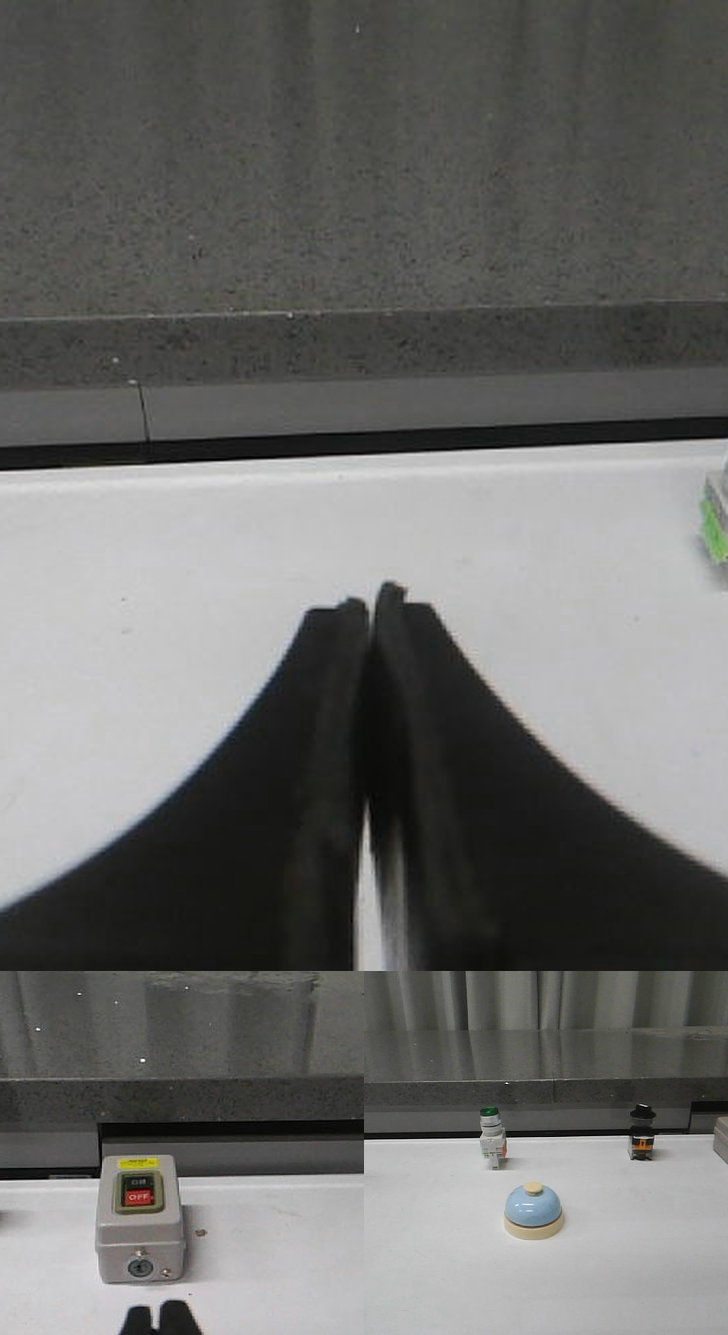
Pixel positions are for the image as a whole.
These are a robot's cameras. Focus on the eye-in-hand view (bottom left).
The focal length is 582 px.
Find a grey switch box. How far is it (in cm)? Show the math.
Location: (141, 1219)
Endpoints: (96, 1219), (183, 1219)
Size in the image = 183 - 96 = 87 px
True size: about 5.6 cm
Depth = focal length * true size / size in the image = 582 * 5.6 / 87 = 37.5 cm
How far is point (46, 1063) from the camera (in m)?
0.508
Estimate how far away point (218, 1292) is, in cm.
38.5
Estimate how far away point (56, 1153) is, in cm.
52.5
